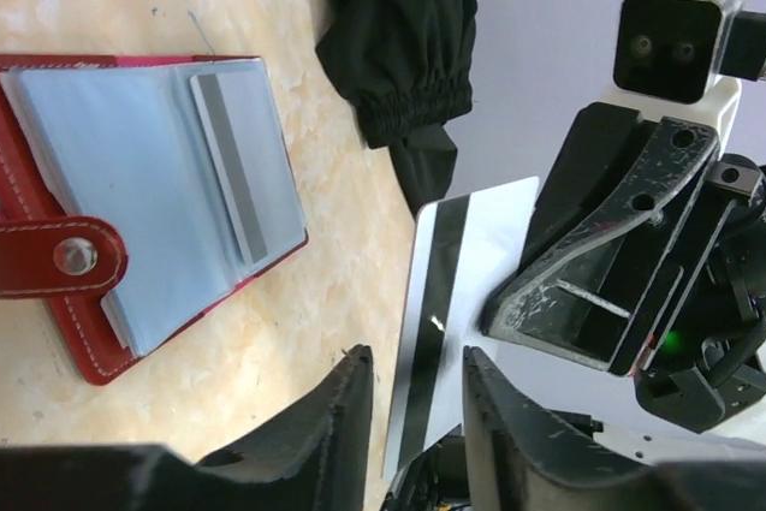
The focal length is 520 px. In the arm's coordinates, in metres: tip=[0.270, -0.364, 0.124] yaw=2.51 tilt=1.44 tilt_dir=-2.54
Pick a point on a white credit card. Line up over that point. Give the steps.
White credit card: pixel (463, 301)
Going straight down, the gripper lands at: (416, 355)
Gap right in the picture ≈ -0.004 m
Gap up in the picture ≈ 0.013 m
Picture right, in the arm's axes = (cos(yaw), sin(yaw)) = (cos(2.51), sin(2.51)) = (-0.807, 0.590)
Picture up, in the arm's axes = (-sin(yaw), cos(yaw)) = (-0.590, -0.807)
Move = gap right × picture right + gap up × picture up = -0.004 × (-0.807, 0.590) + 0.013 × (-0.590, -0.807) = (-0.004, -0.013) m
Target = tip + move = (0.270, -0.364) + (-0.004, -0.013) = (0.266, -0.377) m
Distance to move = √((-0.004)² + (-0.013)²) = 0.014 m
Lined up before the move (within 0.02 m)? 0.014 < 0.02, so yes
